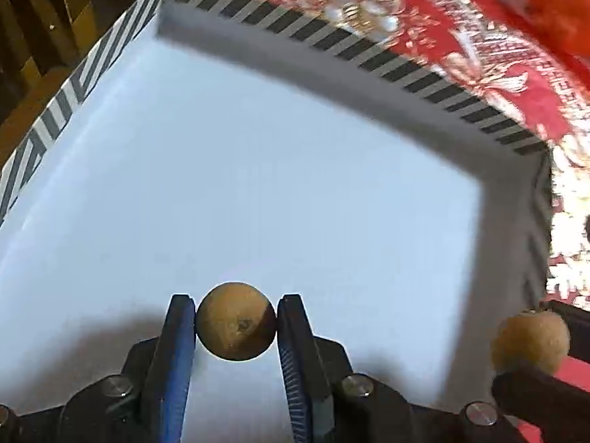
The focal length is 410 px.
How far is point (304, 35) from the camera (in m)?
0.191
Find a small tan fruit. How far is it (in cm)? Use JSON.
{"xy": [531, 336], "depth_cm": 9.5}
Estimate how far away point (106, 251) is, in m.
0.165
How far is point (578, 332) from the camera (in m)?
0.099
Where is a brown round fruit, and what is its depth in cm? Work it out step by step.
Location: (233, 318)
Edge pixels: (236, 282), (236, 360)
Span in pixels = 360 - 282 = 78 px
Actual span ≈ 2.3 cm
Depth = focal length × actual span / span in pixels = 410 × 2.3 / 78 = 12.1 cm
